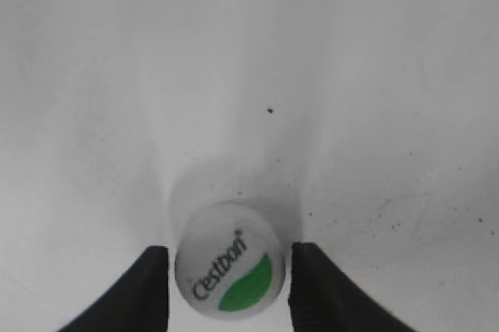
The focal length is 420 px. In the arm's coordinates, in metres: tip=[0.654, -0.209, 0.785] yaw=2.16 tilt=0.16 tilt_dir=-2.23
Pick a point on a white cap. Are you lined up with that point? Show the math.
White cap: pixel (230, 273)
Going straight down, the gripper lands at: (230, 275)
Error right in the image ≈ 0.000 m
Error up in the image ≈ 0.006 m
Image right, in the arm's axes = (cos(yaw), sin(yaw)) = (cos(2.16), sin(2.16)) = (-0.556, 0.831)
Image up, in the arm's axes = (-sin(yaw), cos(yaw)) = (-0.831, -0.556)
Move = error right * image right + error up * image up = 0.000 * (-0.556, 0.831) + 0.006 * (-0.831, -0.556) = (-0.005, -0.003) m
Goal = tip + move = (0.654, -0.209) + (-0.005, -0.003) = (0.649, -0.212) m
Distance to move = sqrt((-0.005)^2 + (-0.003)^2) = 0.006 m
Lined up (within 0.02 m)? 0.006 < 0.02, so yes
